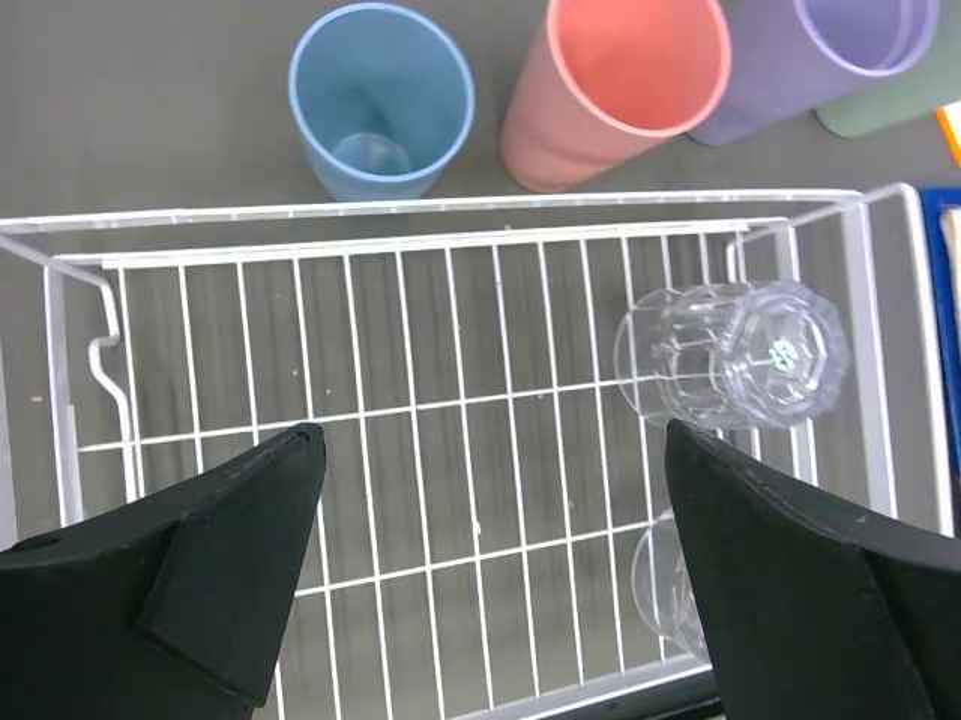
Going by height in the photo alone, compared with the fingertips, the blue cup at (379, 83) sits higher.
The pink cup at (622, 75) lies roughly 26.0 cm from the fingertips.
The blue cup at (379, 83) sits 22.6 cm from the gripper's fingertips.
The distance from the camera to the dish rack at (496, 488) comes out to 36.0 cm.
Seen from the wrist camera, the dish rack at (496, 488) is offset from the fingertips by 0.3 cm right.
